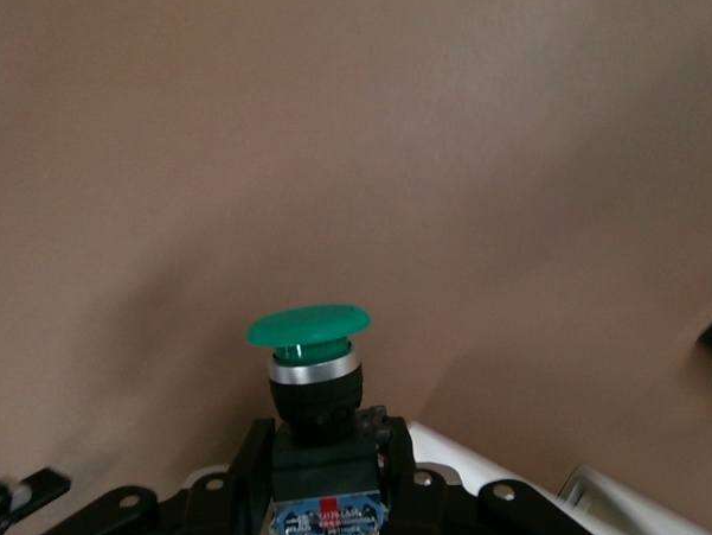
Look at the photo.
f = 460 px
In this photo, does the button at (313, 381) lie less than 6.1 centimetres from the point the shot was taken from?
no

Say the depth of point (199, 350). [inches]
Point (199, 350) sits about 14.5 inches away.

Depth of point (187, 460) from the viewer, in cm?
Its depth is about 37.6 centimetres.

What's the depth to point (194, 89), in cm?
About 35.2 centimetres.

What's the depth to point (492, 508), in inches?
Somewhere near 4.0 inches.

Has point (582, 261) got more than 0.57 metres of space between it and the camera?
no

